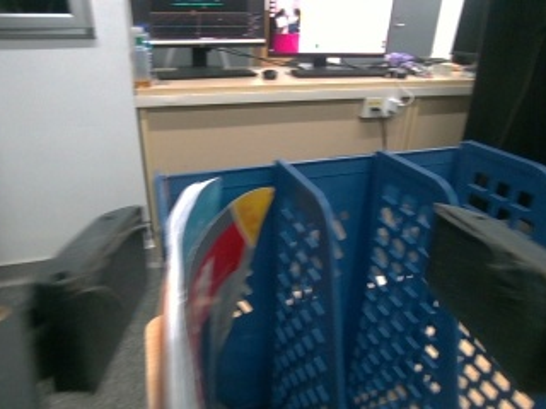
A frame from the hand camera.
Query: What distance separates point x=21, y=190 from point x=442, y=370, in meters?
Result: ~1.525 meters
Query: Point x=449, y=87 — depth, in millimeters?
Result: ~1709 millimeters
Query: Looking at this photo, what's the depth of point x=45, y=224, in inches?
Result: ~55.6 inches
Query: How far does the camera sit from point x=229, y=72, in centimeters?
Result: ~170.4 centimeters
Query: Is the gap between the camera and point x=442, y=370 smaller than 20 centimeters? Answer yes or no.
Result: No
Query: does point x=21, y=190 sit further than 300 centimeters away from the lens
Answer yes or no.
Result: No
